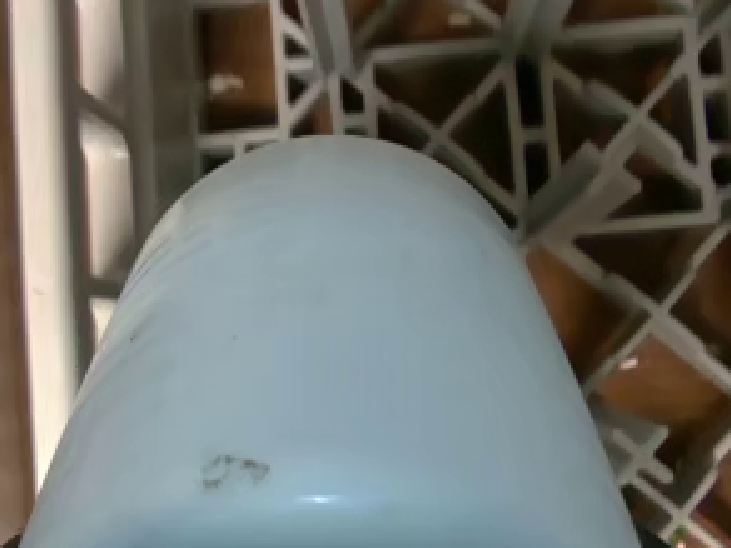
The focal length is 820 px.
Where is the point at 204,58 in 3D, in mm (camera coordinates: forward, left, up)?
(251, 50, 67)

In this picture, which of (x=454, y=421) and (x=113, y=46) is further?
(x=113, y=46)

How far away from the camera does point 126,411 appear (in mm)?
72

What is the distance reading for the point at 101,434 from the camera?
0.235 ft

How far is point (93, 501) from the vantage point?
0.207 ft

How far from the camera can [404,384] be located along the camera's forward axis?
6.9cm

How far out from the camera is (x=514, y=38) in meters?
0.228

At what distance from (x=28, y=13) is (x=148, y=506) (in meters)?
0.126

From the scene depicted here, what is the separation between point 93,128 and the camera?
175 millimetres

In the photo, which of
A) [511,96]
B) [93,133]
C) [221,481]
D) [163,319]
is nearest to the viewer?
[221,481]

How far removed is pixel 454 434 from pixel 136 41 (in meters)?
0.161

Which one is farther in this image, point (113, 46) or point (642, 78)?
point (642, 78)

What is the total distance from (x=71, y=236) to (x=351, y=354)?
3.92 inches

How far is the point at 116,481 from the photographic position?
6.4 cm

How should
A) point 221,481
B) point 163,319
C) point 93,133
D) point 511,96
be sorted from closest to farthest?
point 221,481 → point 163,319 → point 93,133 → point 511,96

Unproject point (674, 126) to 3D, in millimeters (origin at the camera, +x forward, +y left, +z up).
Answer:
(234, -85, 41)

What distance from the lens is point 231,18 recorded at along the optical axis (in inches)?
9.89

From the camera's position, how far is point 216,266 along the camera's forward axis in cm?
8.8

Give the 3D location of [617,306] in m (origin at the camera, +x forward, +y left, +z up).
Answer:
(0.234, -0.070, -0.009)

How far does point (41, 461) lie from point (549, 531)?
112mm

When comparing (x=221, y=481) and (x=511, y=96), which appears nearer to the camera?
(x=221, y=481)

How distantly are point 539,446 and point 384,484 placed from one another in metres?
0.017
